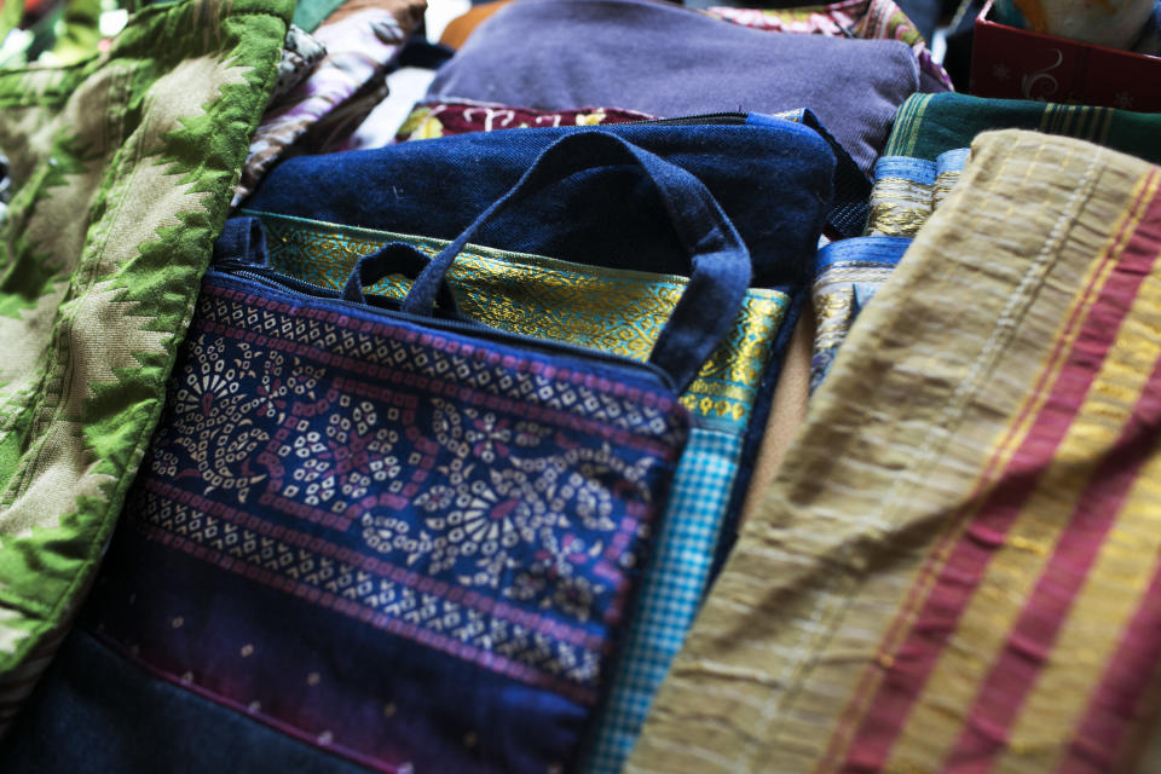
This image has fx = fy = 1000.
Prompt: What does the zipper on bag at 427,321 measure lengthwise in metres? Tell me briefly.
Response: Somewhere around 0.240 m.

